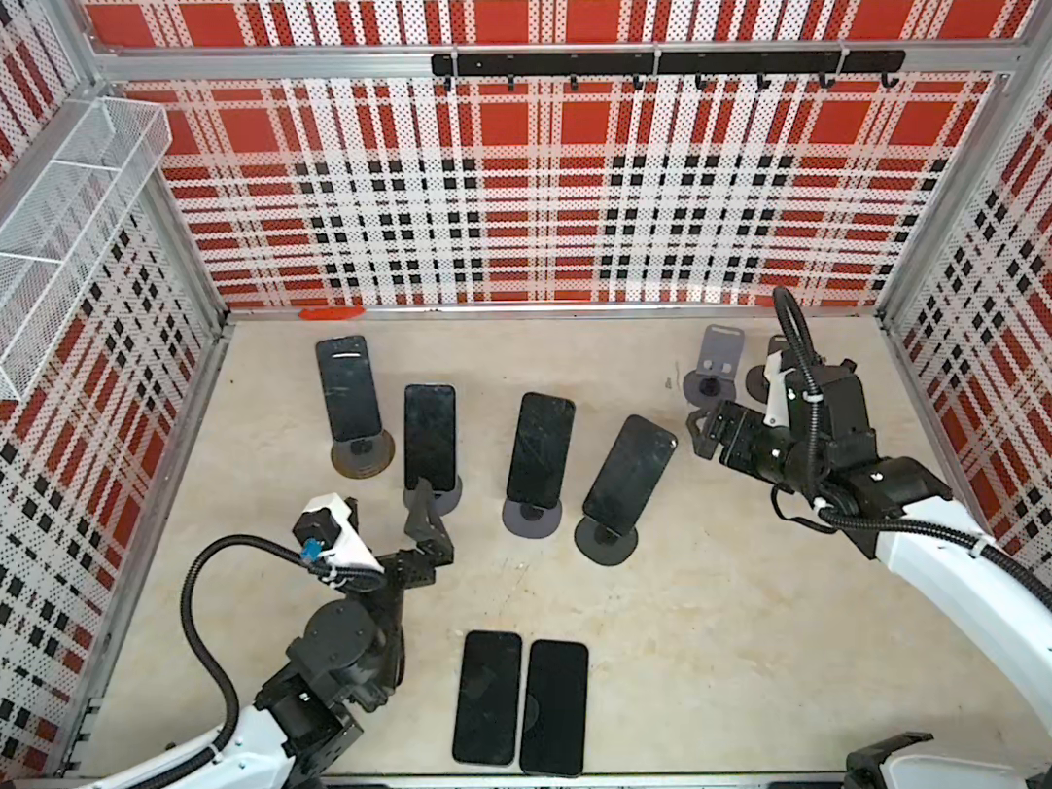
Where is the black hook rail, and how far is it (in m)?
(508, 65), 0.896 m
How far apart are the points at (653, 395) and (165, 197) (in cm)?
80.3
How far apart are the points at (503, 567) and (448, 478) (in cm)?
13.8
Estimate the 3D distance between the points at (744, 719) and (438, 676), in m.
0.360
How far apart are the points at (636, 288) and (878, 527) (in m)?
0.762
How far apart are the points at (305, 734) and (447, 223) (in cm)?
78.6
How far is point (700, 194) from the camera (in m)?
1.112
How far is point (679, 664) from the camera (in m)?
0.857
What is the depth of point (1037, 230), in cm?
92.3
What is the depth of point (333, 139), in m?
1.025
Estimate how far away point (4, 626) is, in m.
0.770
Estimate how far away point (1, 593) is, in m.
0.770
